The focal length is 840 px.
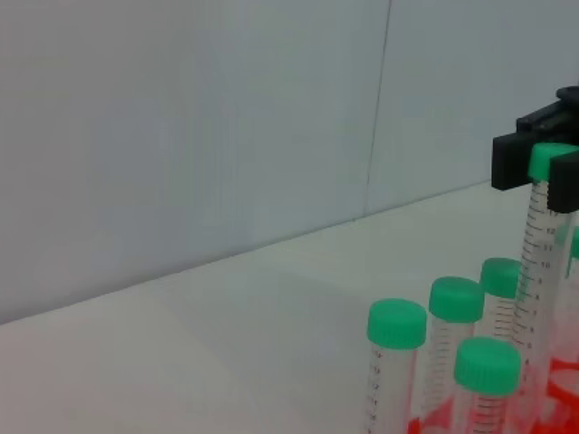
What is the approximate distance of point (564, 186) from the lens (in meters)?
0.290

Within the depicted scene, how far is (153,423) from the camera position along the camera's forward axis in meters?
0.429

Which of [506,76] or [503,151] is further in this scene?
[506,76]

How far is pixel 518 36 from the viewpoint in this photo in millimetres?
840

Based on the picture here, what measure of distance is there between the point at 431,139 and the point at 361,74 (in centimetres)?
13.7

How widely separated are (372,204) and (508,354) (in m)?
0.479

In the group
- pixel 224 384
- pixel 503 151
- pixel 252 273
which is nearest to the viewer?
pixel 503 151

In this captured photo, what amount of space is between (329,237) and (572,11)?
419 millimetres

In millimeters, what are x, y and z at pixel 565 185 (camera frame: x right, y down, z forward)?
(96, -11, 289)

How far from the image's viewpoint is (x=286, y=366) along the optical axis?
0.493 m

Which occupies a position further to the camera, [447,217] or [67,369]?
[447,217]

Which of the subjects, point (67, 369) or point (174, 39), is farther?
point (174, 39)

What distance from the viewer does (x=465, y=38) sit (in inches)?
30.44

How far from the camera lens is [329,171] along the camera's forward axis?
27.38 inches

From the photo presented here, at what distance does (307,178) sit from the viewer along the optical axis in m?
0.679

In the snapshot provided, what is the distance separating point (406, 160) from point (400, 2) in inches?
5.93

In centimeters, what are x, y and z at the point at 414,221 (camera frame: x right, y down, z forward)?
(11.3, 0.4, 75.9)

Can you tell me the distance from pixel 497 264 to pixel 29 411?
0.240 meters

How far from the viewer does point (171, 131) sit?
0.561 metres

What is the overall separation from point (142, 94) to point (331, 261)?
202 millimetres

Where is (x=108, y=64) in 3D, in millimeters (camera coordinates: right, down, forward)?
(-108, -91, 509)

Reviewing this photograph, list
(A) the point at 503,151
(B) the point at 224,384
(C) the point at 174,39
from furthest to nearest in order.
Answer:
(C) the point at 174,39
(B) the point at 224,384
(A) the point at 503,151

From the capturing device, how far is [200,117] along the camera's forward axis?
0.575m
